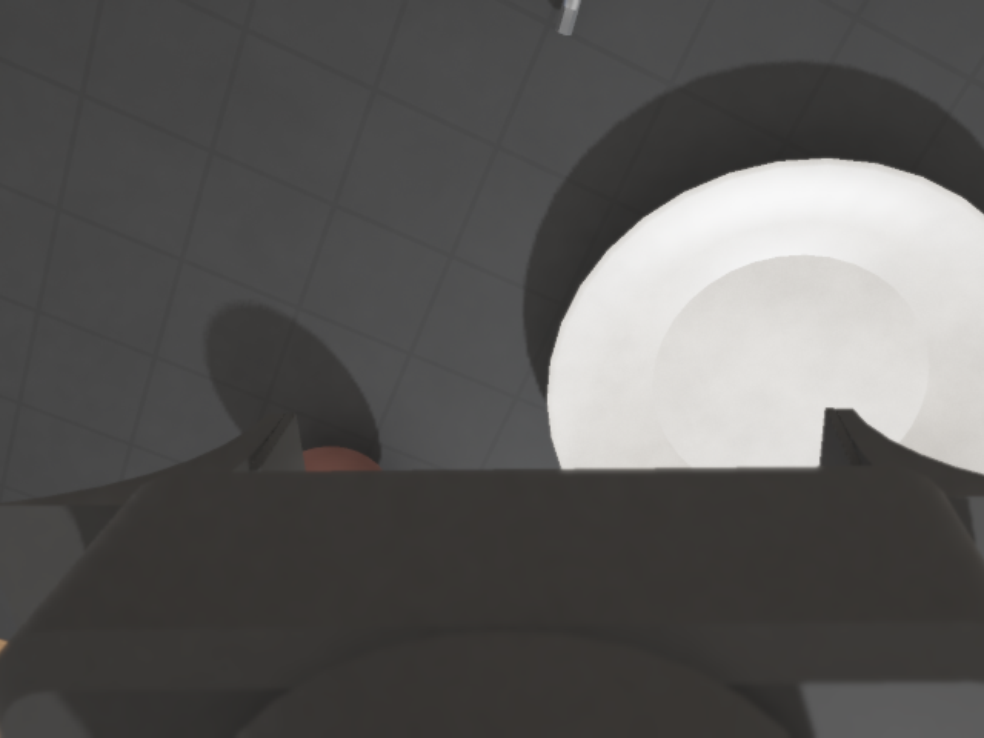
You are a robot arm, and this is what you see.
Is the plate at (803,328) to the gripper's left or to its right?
right
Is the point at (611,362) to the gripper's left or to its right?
right
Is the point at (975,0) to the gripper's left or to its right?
right
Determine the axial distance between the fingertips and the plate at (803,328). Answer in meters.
0.234
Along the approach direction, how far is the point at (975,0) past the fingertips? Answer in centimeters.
23.0
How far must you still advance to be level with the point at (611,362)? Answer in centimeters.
22.8
